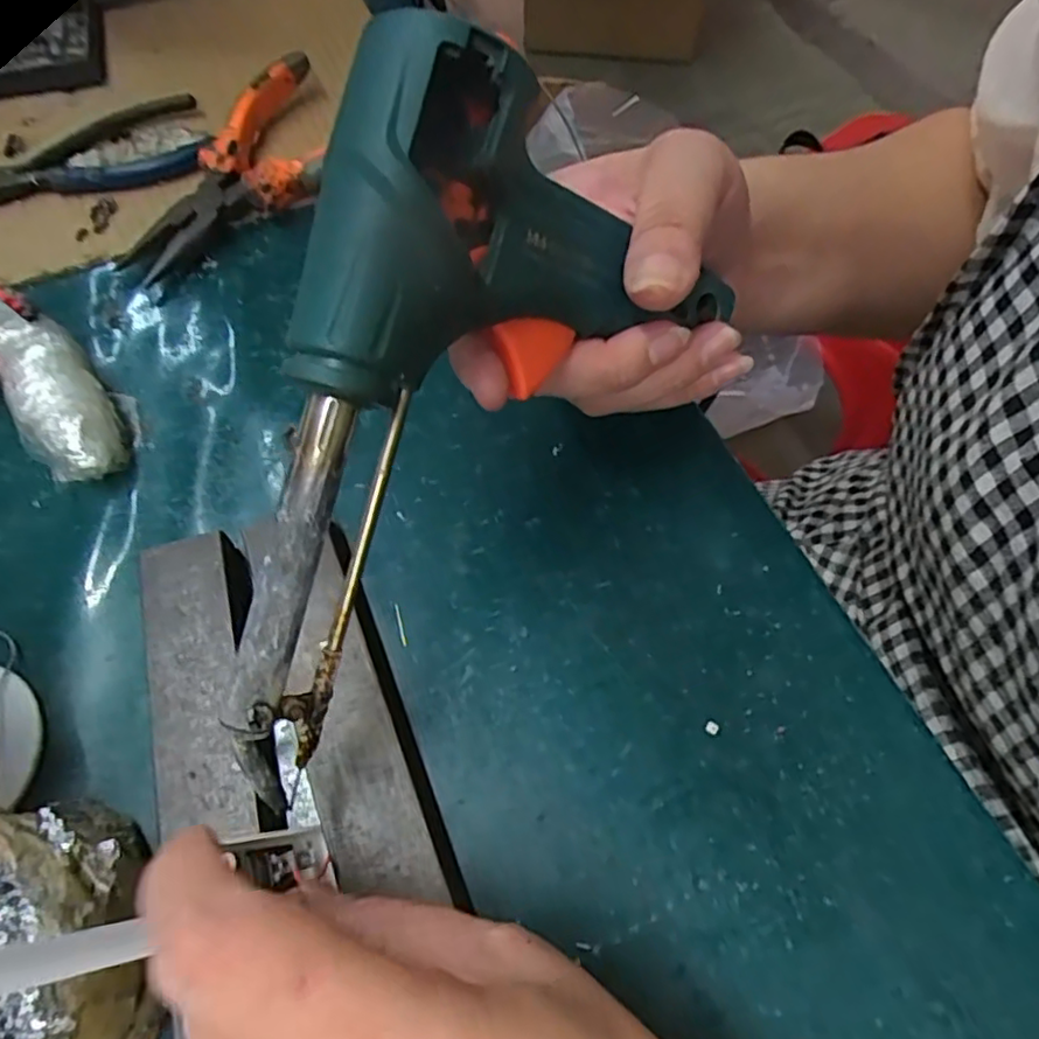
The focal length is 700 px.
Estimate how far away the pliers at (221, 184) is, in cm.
33.6
